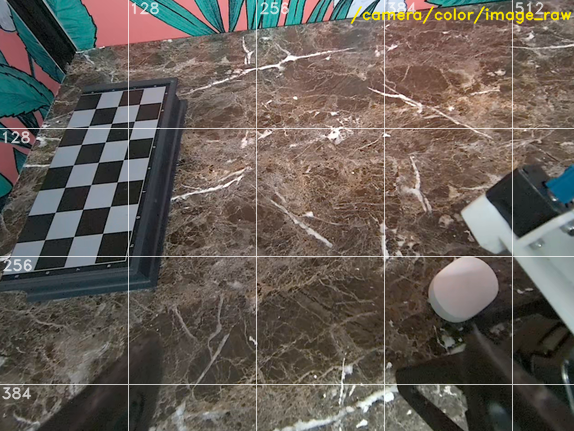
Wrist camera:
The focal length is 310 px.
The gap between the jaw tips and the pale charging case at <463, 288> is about nine inches.
